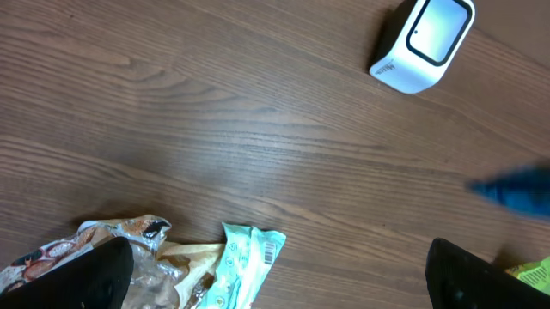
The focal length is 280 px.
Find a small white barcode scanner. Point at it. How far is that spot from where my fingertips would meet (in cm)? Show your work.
Where the fingertips would meet: pixel (274, 254), depth ≈ 9.5 cm
Small white barcode scanner: pixel (428, 25), depth ≈ 36.3 cm
Forward = object depth - fingertip depth = 36.3 - 9.5 = 26.8 cm
Right of the fingertips ≈ 20.0 cm
Down from the fingertips ≈ -20.5 cm
Distance = √(forward² + right² + down²) = √(26.8² + 20.0² + (-20.5)²) = 39.2 cm
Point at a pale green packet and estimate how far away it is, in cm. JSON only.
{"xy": [253, 245], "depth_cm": 32.6}
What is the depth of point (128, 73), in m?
0.328
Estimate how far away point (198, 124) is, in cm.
35.1
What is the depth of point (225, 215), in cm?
35.8
